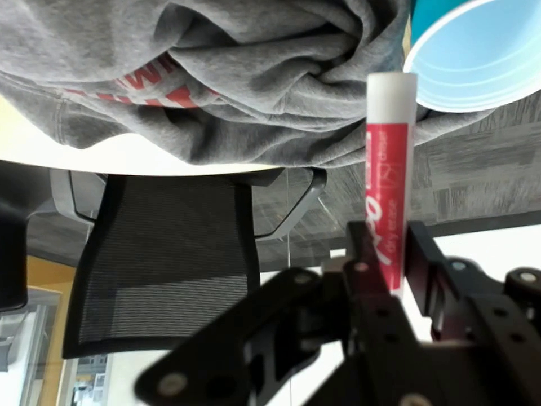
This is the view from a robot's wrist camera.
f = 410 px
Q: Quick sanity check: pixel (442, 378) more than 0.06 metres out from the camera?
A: yes
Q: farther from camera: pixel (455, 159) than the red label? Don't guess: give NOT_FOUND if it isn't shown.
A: yes
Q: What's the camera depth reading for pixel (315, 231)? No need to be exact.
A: 2.9 metres
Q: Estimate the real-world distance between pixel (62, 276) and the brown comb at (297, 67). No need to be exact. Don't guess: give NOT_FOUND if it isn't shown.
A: NOT_FOUND
